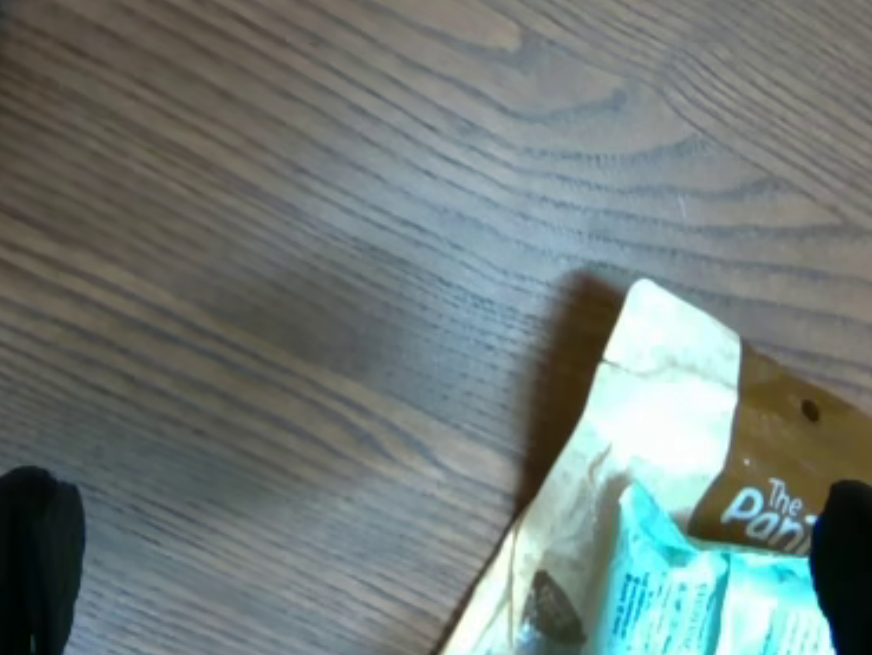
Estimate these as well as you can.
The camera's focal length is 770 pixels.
the small teal packet seen at (707,606) from gripper fingertips = 0.156m
